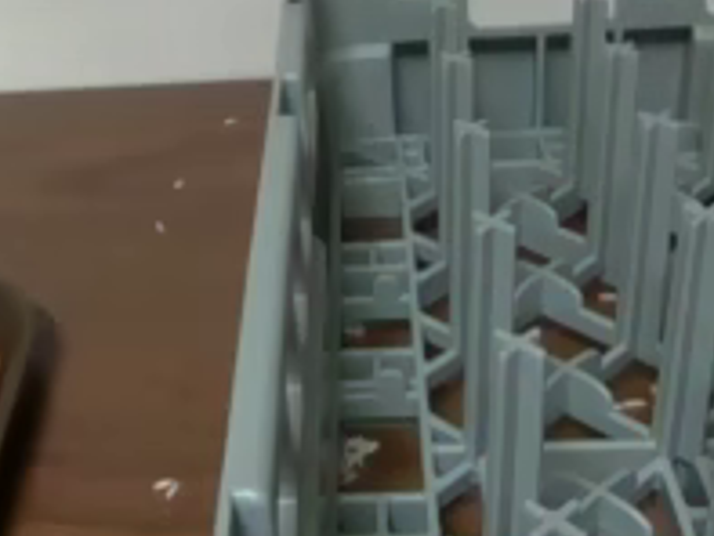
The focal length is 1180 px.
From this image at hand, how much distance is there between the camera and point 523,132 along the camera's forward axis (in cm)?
50.8

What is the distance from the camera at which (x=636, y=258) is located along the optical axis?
1.284 ft

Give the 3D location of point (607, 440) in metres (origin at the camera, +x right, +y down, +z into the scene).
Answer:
(0.073, 0.051, 0.357)

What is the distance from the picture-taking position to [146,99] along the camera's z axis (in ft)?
1.971

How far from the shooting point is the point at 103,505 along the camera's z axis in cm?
34.7

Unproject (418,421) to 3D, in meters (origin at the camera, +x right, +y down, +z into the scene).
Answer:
(0.018, 0.048, 0.376)

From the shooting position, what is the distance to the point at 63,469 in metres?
0.360

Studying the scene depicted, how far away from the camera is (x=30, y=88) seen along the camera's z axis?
2.028ft

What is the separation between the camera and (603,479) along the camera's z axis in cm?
34.1

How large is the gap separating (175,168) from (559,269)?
0.189m

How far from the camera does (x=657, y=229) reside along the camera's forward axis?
0.391 m

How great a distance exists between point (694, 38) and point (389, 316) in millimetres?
181

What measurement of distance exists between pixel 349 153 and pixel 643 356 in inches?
6.26

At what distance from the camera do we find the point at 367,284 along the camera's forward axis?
0.432 m

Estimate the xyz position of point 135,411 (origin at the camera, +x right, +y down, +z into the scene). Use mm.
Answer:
(-73, 47, 384)
